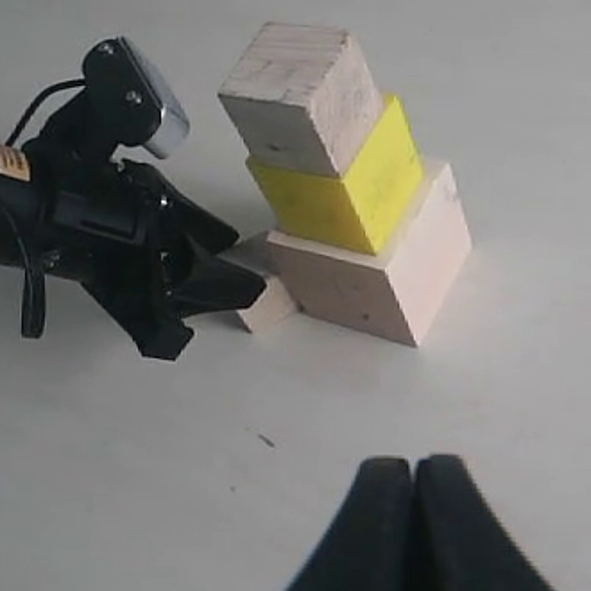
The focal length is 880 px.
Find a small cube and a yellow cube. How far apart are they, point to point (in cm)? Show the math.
Small cube: pixel (303, 101), depth ≈ 38.4 cm
Yellow cube: pixel (351, 212), depth ≈ 44.2 cm
Gap in the image plane ≈ 4.7 cm
Depth gap = 44.2 - 38.4 = 5.8 cm
Distance = √(gap in the image plane² + depth gap²) = √(4.7² + 5.8²) = 7.5 cm
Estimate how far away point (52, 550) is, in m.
0.506
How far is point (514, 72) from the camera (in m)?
0.652
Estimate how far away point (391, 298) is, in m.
0.487
